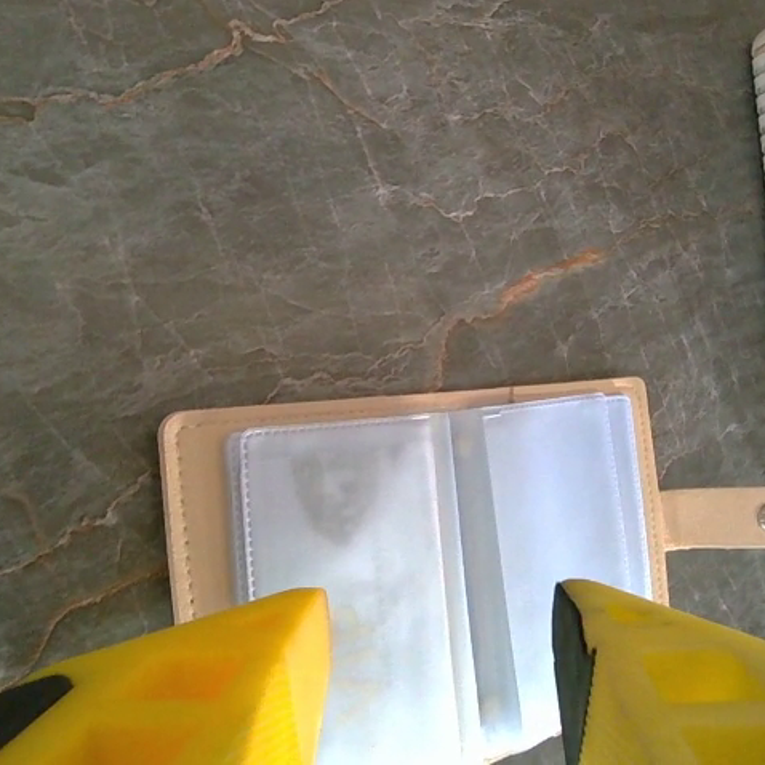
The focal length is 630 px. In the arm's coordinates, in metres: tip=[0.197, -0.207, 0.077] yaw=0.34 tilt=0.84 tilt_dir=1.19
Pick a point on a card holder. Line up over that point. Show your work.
Card holder: pixel (407, 541)
Spot straight below the gripper: (287, 570)
Gap right in the picture ~ 0.031 m
Gap up in the picture ~ 0.004 m
Picture right, in the arm's axes = (cos(yaw), sin(yaw)) = (cos(0.34), sin(0.34)) = (0.943, 0.333)
Picture up, in the arm's axes = (-sin(yaw), cos(yaw)) = (-0.333, 0.943)
Move = gap right * picture right + gap up * picture up = 0.031 * (0.943, 0.333) + 0.004 * (-0.333, 0.943) = (0.028, 0.014) m
Target = tip + move = (0.197, -0.207) + (0.028, 0.014) = (0.225, -0.193) m
Distance to move = sqrt(0.028**2 + 0.014**2) = 0.031 m
Already lined up (within 0.02 m)? 0.031 >= 0.02, so no
